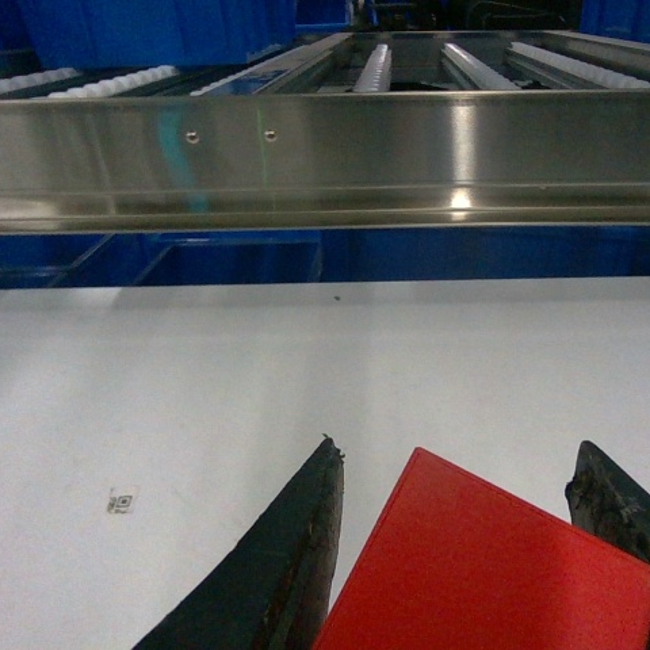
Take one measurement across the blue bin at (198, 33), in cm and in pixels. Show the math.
True size ≈ 42.2 cm
Opposite edges: (30, 33), (294, 33)
Size in pixels = 294 - 30 = 264 px
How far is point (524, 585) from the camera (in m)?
0.065
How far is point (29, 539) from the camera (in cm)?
31.9
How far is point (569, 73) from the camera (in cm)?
71.6
